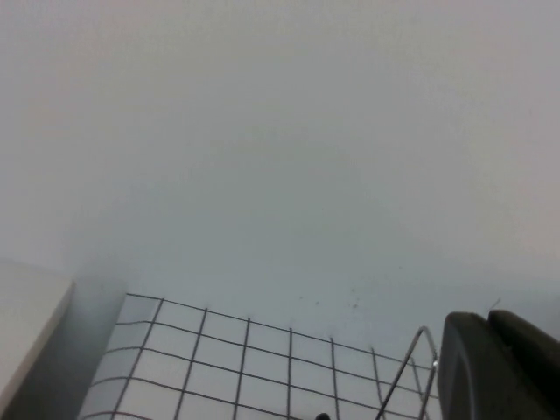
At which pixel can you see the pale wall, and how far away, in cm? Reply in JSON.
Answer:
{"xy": [280, 132], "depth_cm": 52.5}

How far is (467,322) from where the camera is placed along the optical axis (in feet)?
0.340

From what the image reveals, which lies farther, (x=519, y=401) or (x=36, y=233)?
(x=36, y=233)

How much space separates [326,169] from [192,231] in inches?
6.36

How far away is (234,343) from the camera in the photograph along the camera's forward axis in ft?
1.904

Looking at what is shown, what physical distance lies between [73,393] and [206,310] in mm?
217

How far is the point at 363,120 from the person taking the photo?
51.9cm

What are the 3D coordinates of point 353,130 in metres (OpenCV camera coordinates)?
(0.076, -0.085, 0.523)

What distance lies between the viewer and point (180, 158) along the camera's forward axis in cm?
53.7

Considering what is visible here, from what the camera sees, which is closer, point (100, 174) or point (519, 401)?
point (519, 401)

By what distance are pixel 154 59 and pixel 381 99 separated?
218 mm

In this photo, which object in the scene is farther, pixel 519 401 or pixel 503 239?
pixel 503 239

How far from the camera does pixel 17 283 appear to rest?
1.872 ft

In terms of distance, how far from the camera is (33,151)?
53.6 centimetres

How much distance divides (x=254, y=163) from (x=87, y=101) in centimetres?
17.0

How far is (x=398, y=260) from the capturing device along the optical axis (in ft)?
1.929

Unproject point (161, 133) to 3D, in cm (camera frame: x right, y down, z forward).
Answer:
(-11.4, -8.3, 52.5)

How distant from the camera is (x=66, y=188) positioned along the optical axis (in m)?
0.554
